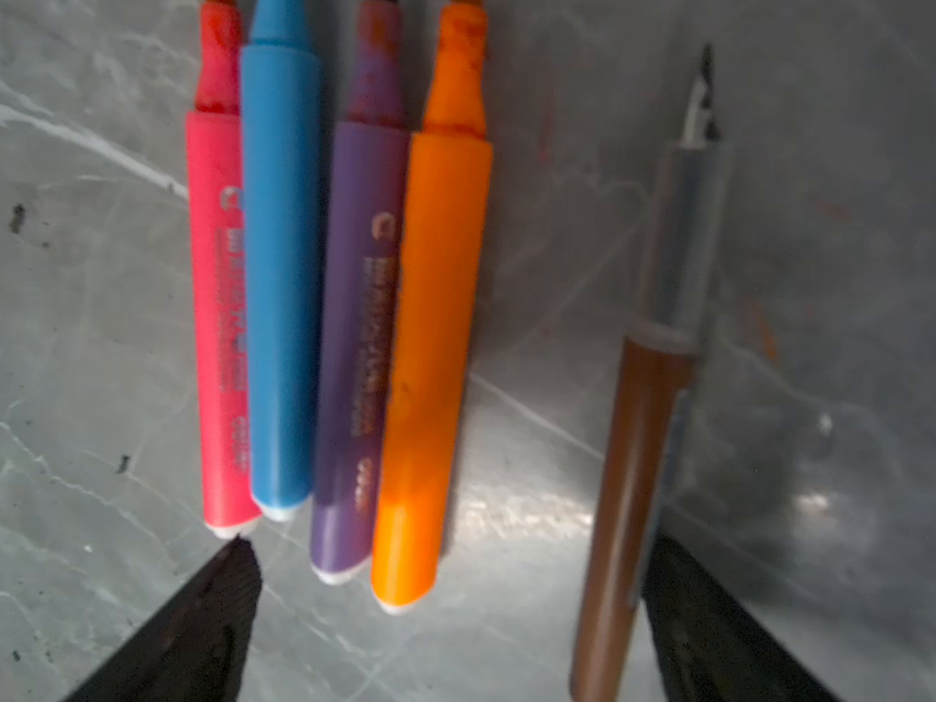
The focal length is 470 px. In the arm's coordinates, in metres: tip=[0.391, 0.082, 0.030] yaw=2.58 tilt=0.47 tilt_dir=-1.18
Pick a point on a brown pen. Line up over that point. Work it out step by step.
Brown pen: pixel (661, 348)
Where the gripper would land: (470, 510)
Offset right in the image ~ 0.037 m
Offset up in the image ~ 0.045 m
Image right, in the arm's axes = (cos(yaw), sin(yaw)) = (cos(2.58), sin(2.58)) = (-0.846, 0.533)
Image up, in the arm's axes = (-sin(yaw), cos(yaw)) = (-0.533, -0.846)
Move = offset right * image right + offset up * image up = 0.037 * (-0.846, 0.533) + 0.045 * (-0.533, -0.846) = (-0.055, -0.018) m
Goal = tip + move = (0.391, 0.082) + (-0.055, -0.018) = (0.336, 0.064) m
Length of the move = sqrt((-0.055)**2 + (-0.018)**2) = 0.058 m
Lined up to begin with (within 0.02 m)? 0.058 >= 0.02, so no
